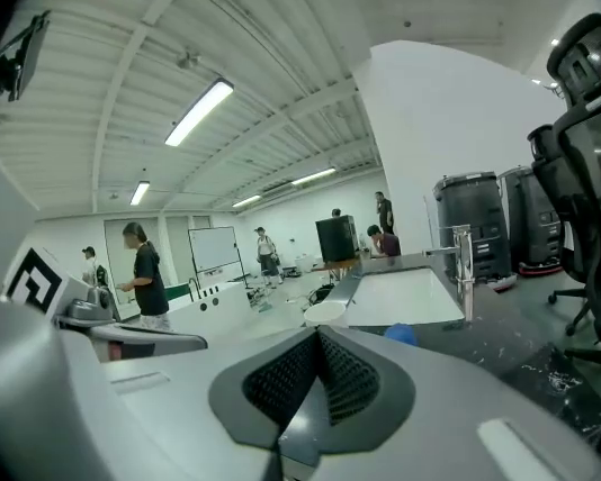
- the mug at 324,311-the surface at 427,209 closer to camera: the mug at 324,311
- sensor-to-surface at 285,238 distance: 4.9 m
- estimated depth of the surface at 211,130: 2.2 m
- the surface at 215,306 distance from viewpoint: 2.3 m
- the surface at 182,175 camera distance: 3.2 m
